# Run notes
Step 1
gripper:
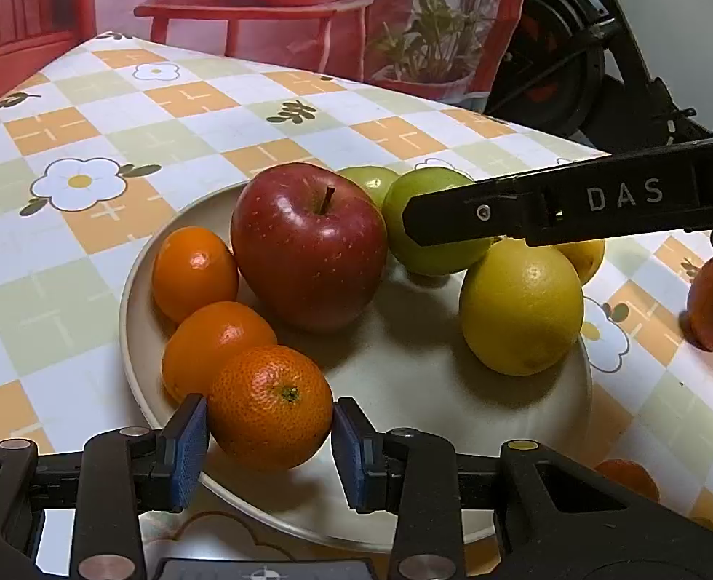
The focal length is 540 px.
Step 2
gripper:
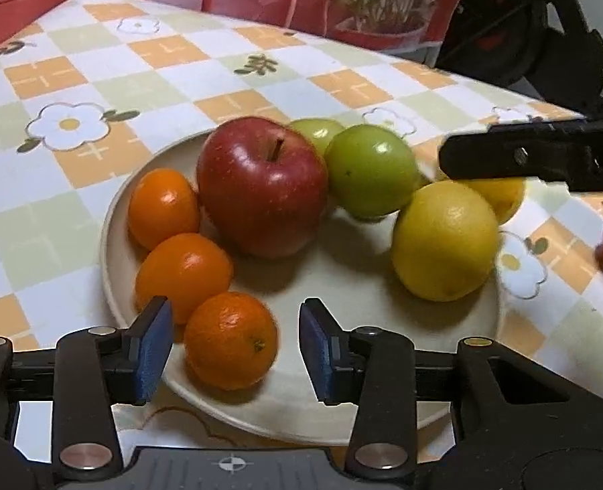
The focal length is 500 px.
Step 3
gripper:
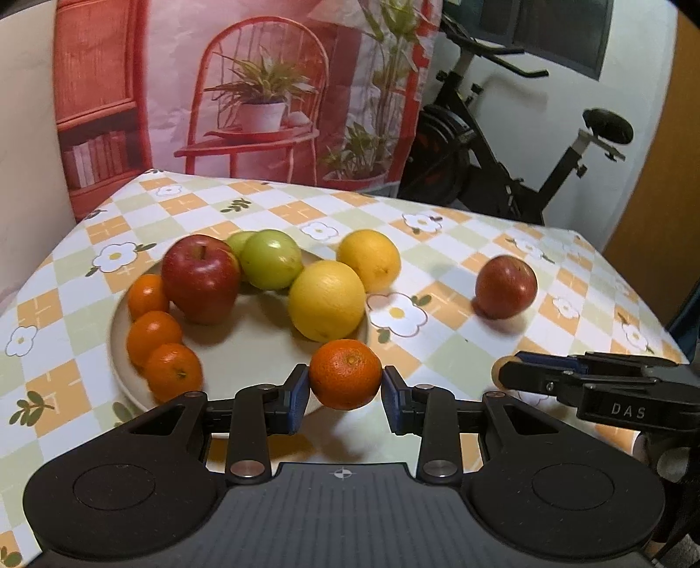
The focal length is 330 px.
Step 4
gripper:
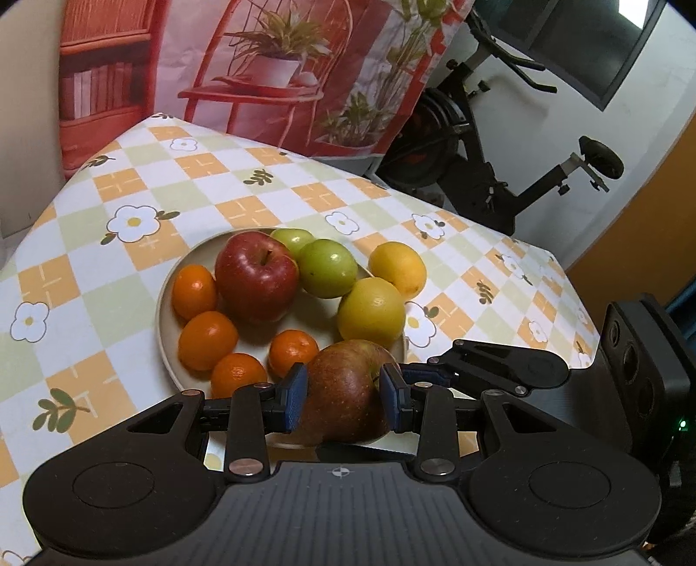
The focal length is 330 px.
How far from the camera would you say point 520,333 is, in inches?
about 15.6 inches
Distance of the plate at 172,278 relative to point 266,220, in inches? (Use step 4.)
about 5.8 inches
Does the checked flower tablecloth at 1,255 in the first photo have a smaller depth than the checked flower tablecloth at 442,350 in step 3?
yes
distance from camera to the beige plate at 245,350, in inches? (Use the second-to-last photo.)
about 9.0 inches
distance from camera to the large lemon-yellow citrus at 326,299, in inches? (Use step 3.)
about 8.5 inches
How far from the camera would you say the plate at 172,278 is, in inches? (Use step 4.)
about 8.6 inches
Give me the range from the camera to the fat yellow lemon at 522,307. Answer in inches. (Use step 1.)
about 8.2 inches
